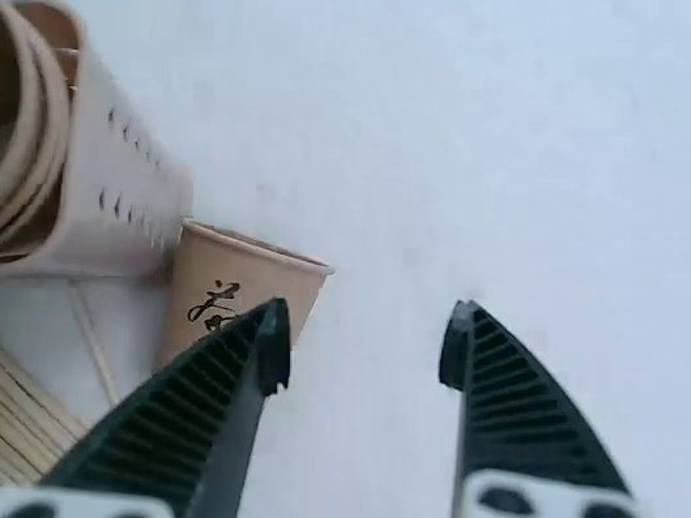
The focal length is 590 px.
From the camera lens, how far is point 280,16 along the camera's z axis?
1.032 ft

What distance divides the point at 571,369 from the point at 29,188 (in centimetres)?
26.7

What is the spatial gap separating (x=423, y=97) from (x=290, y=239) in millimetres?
104

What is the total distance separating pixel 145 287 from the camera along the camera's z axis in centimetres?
30.1

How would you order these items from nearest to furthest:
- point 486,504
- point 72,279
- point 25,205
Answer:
point 486,504
point 25,205
point 72,279

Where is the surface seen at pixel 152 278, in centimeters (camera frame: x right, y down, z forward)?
(-10.0, 1.0, 30.1)

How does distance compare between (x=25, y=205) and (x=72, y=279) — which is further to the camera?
(x=72, y=279)

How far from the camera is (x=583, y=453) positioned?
3.57 inches

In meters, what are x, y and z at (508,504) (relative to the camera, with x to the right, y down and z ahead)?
(0.021, 0.031, 0.078)

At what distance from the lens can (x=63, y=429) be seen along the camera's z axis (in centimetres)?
29.4

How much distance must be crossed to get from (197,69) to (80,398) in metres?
0.181

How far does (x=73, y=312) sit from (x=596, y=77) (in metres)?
0.300

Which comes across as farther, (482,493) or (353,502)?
(353,502)

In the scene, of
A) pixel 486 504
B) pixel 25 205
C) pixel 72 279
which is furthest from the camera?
pixel 72 279

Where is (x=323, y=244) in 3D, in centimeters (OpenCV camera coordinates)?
(-1.2, -0.7, 30.8)

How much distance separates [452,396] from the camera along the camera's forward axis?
307 millimetres

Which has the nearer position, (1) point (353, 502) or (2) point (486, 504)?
(2) point (486, 504)

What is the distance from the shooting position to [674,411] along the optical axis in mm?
313

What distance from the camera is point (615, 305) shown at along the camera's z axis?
315 mm

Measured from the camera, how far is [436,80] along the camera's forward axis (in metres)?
0.317

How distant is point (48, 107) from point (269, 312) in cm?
7.5

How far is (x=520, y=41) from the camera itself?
321mm

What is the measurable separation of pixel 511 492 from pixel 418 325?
0.751 feet
